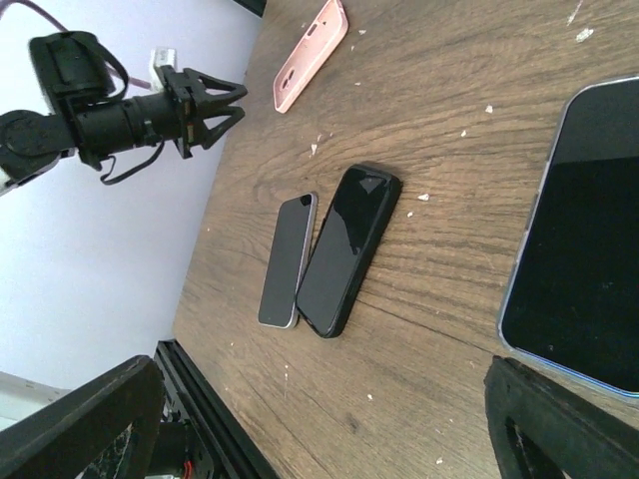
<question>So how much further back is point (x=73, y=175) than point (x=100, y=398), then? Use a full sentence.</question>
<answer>The front-to-back separation from point (x=100, y=398) back to point (x=73, y=175) is 23.9 inches.</answer>
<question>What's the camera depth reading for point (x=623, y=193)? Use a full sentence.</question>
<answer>Point (x=623, y=193) sits 7.1 inches from the camera.</answer>
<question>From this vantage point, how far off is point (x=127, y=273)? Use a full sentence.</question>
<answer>Point (x=127, y=273) has a depth from the camera of 29.1 inches.</answer>
